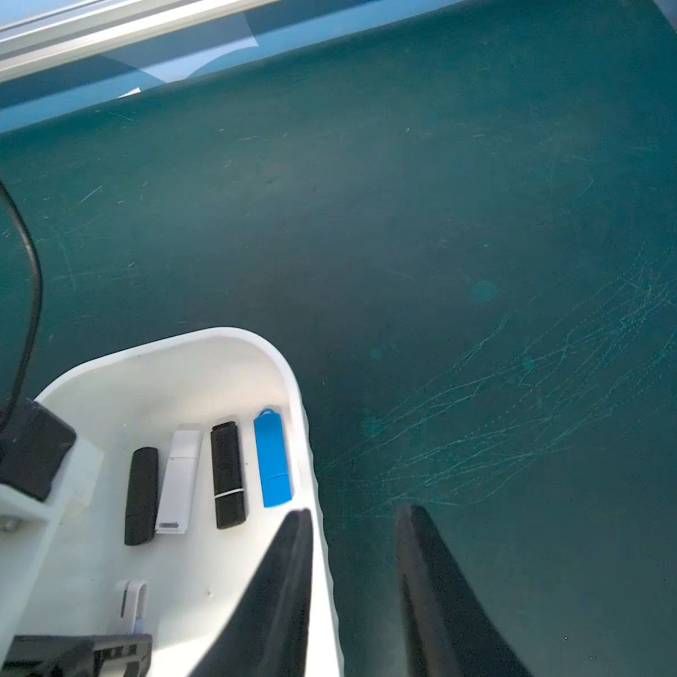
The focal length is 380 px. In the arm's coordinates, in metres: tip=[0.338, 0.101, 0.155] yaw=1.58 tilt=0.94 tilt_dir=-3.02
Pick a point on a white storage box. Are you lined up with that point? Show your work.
White storage box: pixel (215, 337)
Spot straight below the gripper: (384, 534)
Error right in the picture ≈ -0.090 m
Error up in the picture ≈ 0.096 m
Picture right, in the arm's axes = (cos(yaw), sin(yaw)) = (cos(1.58), sin(1.58)) = (-0.009, 1.000)
Picture up, in the arm's axes = (-sin(yaw), cos(yaw)) = (-1.000, -0.009)
Move = error right * picture right + error up * picture up = -0.090 * (-0.009, 1.000) + 0.096 * (-1.000, -0.009) = (-0.095, -0.091) m
New position = tip + move = (0.338, 0.101) + (-0.095, -0.091) = (0.243, 0.010) m
Distance to move = sqrt((-0.095)^2 + (-0.091)^2) = 0.132 m
Lined up (within 0.02 m)? 0.132 >= 0.02, so no
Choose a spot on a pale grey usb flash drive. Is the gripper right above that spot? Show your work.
Pale grey usb flash drive: pixel (133, 604)
Spot straight below the gripper: (384, 534)
Error right in the picture ≈ -0.147 m
Error up in the picture ≈ -0.035 m
Picture right, in the arm's axes = (cos(yaw), sin(yaw)) = (cos(1.58), sin(1.58)) = (-0.009, 1.000)
Picture up, in the arm's axes = (-sin(yaw), cos(yaw)) = (-1.000, -0.009)
Move = error right * picture right + error up * picture up = -0.147 * (-0.009, 1.000) + (-0.035) * (-1.000, -0.009) = (0.036, -0.147) m
New position = tip + move = (0.338, 0.101) + (0.036, -0.147) = (0.374, -0.046) m
Distance to move = sqrt(0.036^2 + (-0.147)^2) = 0.151 m
Lined up (within 0.02 m)? 0.151 >= 0.02, so no
